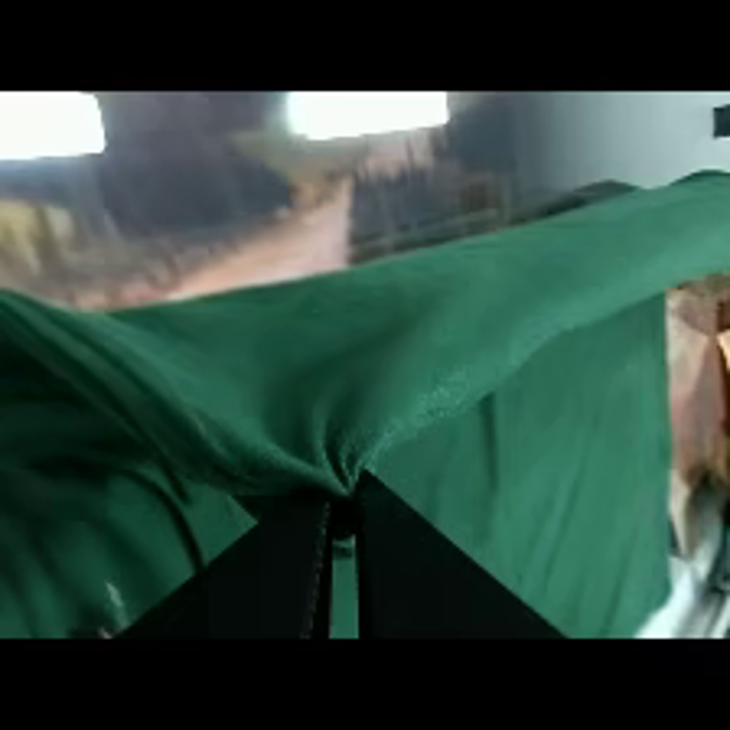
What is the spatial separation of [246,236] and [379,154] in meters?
0.10

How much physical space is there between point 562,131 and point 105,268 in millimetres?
352

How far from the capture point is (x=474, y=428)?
453 millimetres

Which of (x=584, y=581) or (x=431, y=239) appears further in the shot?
(x=584, y=581)

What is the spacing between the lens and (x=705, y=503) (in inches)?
33.50

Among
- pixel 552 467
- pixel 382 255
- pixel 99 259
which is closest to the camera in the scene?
pixel 99 259

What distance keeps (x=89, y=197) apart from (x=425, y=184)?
19.1cm

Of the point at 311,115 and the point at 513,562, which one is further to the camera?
the point at 513,562

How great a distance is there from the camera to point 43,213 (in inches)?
9.46

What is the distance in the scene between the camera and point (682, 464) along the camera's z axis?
2.563 feet

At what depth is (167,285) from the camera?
27.7 centimetres

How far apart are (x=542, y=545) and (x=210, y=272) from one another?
0.34 m

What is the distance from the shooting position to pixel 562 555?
55.6cm

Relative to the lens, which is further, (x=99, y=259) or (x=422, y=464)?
(x=422, y=464)

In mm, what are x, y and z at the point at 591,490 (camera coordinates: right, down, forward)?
(190, 85, 591)

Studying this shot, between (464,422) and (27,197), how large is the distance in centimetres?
27.8

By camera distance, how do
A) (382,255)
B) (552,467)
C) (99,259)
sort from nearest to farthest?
(99,259) < (382,255) < (552,467)

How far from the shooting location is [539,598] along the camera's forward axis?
534 millimetres

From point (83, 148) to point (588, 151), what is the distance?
39.0cm

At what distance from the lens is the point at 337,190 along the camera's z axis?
342 millimetres

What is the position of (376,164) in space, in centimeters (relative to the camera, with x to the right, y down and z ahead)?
(1.7, -9.9, 36.1)

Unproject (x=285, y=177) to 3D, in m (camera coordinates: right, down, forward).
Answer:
(-0.022, -0.081, 0.318)

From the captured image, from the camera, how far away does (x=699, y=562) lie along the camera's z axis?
84.1 centimetres
